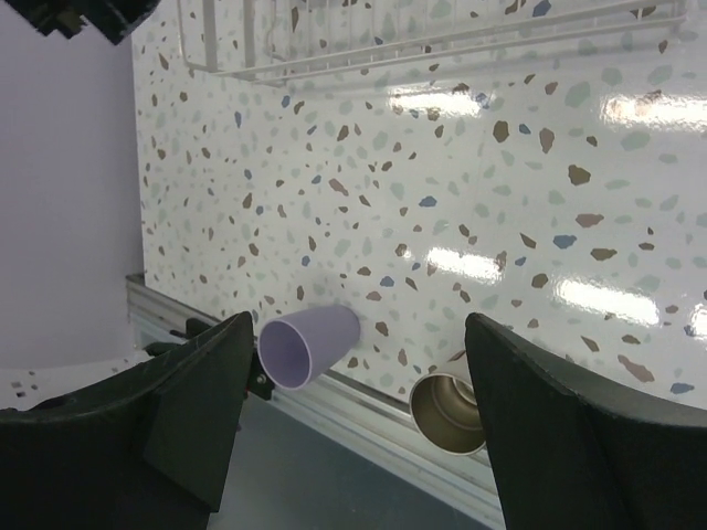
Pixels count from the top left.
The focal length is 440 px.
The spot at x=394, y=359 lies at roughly 50.6 cm from the camera.
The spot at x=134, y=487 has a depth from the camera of 7.2 cm.
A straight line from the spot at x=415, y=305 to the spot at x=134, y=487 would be 41.6 cm long.
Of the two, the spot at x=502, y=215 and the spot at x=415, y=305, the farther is the spot at x=415, y=305.
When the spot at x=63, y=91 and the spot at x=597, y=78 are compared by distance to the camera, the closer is the spot at x=597, y=78.
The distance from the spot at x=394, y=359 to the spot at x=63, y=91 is 63.9 cm.
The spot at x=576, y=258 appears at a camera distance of 37.5 cm.
